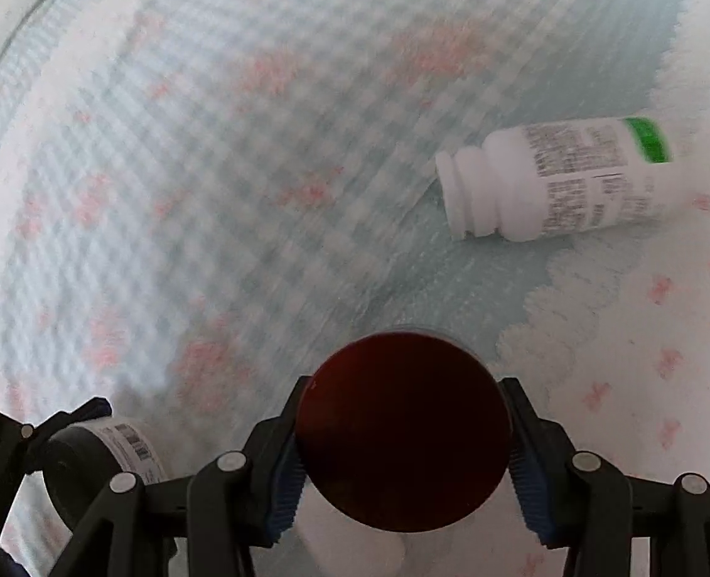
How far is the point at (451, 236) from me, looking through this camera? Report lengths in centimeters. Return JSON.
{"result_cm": 16.4}
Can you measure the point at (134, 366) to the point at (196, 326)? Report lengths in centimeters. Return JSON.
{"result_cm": 5.5}
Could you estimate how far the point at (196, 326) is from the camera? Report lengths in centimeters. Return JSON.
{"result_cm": 19.0}
